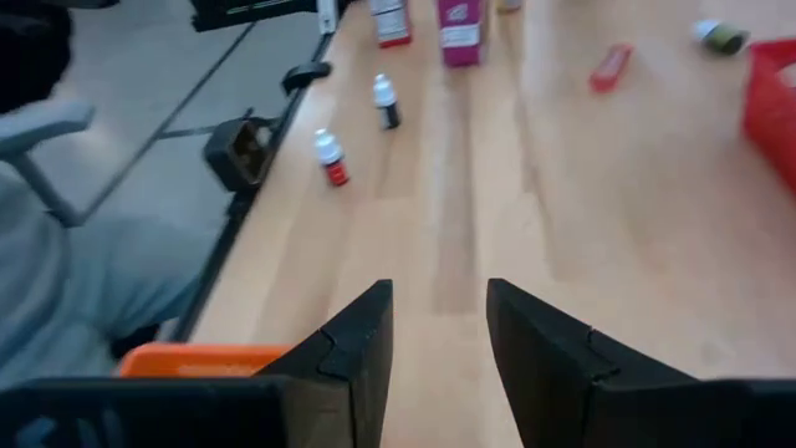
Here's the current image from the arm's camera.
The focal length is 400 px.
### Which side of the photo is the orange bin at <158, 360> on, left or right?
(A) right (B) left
B

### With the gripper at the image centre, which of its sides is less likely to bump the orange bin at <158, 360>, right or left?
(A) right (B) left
A

